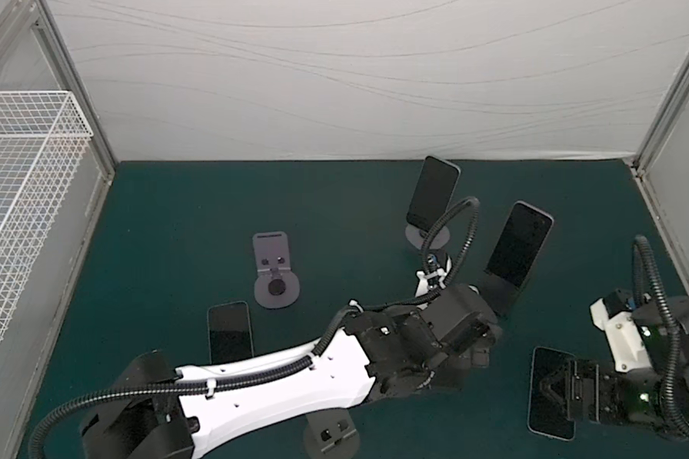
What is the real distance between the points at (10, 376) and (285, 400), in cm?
66.5
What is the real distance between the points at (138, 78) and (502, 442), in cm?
92.3
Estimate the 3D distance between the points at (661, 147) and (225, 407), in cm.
112.0
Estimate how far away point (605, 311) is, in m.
0.650
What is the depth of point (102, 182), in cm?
125.2
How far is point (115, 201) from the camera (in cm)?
120.6
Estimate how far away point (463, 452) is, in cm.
85.4
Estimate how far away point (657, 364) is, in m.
0.527
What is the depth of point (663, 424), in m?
0.552
